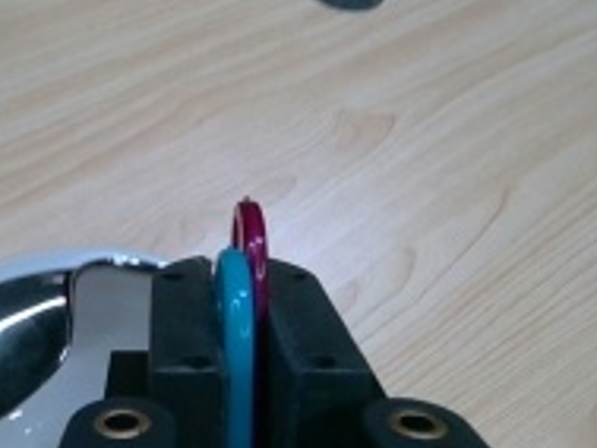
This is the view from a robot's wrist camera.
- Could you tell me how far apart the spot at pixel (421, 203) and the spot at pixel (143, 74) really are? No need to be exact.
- 6 in.
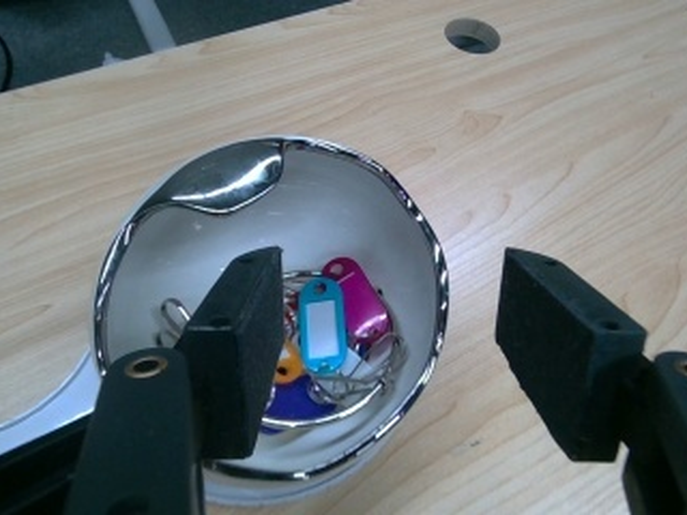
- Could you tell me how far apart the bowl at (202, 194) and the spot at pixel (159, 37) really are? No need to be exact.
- 51 in.
